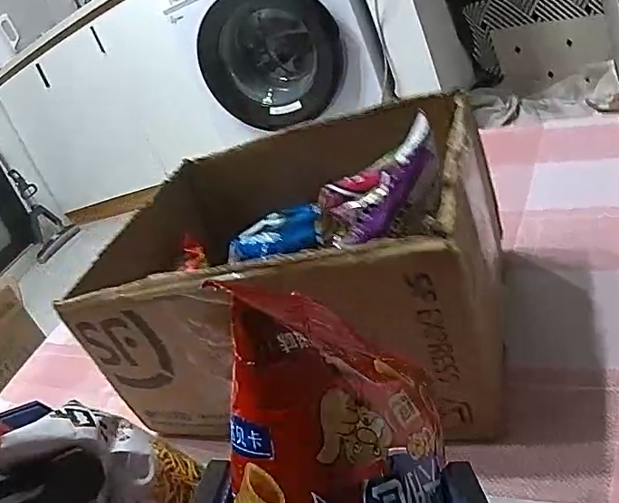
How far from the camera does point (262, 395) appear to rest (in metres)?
0.103

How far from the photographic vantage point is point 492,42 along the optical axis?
87.10 inches

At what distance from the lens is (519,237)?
0.402m

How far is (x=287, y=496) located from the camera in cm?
9.9

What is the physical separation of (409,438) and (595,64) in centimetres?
243.3

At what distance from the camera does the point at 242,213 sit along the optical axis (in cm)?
44.5

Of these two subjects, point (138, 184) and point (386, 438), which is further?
point (138, 184)

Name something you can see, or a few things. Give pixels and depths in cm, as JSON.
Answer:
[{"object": "crinkled red chip bag", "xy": [338, 467], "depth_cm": 10.1}]

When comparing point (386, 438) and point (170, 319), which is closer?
point (386, 438)

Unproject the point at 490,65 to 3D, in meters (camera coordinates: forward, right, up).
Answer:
(2.247, 0.769, 0.833)

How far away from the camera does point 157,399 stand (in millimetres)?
326

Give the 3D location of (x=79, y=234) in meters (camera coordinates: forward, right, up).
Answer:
(3.024, -1.324, 0.131)

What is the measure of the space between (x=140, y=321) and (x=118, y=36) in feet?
7.578

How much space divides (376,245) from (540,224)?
24.9cm

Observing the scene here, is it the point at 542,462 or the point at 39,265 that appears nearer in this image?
the point at 542,462

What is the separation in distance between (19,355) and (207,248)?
56.28 inches

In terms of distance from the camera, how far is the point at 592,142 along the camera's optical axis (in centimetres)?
49.9

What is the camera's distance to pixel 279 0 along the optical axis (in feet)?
5.850
